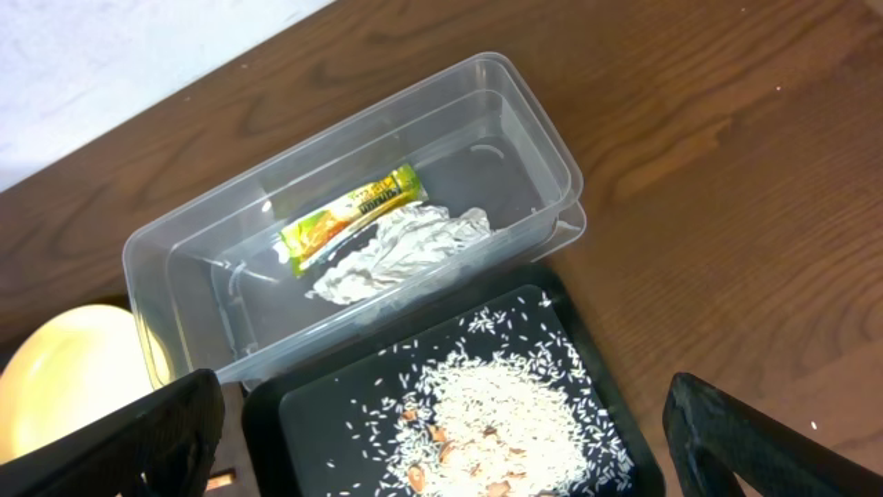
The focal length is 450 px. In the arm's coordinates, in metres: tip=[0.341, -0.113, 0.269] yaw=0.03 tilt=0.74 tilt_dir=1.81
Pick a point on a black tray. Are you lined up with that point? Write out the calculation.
Black tray: pixel (298, 412)
Where the gripper would land if it went straight down: (503, 390)
Offset right in the picture ~ -0.171 m
Offset up in the picture ~ -0.019 m
Picture right, in the arm's axes = (cos(yaw), sin(yaw)) = (cos(0.03), sin(0.03)) = (1.000, 0.030)
Picture up, in the arm's axes = (-sin(yaw), cos(yaw)) = (-0.030, 1.000)
Move = offset right * picture right + offset up * picture up = -0.171 * (1.000, 0.030) + (-0.019) * (-0.030, 1.000) = (-0.170, -0.024) m
New position = tip + move = (0.341, -0.113) + (-0.170, -0.024) = (0.171, -0.137) m
Length of the move = sqrt((-0.170)**2 + (-0.024)**2) = 0.172 m
Lined up (within 0.02 m)? 0.172 >= 0.02, so no
